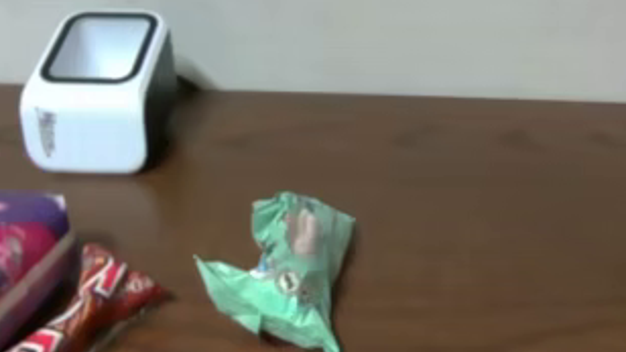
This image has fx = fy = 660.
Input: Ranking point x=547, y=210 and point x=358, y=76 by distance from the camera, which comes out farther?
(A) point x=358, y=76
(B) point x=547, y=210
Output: (A)
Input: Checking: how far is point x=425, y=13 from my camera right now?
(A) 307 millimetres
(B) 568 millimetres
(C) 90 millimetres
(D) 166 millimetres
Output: (B)
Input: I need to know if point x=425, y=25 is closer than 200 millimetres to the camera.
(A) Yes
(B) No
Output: (B)
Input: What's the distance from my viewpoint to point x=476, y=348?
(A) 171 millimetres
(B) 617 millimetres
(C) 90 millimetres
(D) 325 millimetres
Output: (D)
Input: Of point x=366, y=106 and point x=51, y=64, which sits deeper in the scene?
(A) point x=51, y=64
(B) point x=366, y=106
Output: (B)
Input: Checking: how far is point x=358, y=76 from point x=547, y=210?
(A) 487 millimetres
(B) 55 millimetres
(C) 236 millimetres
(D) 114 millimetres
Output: (C)
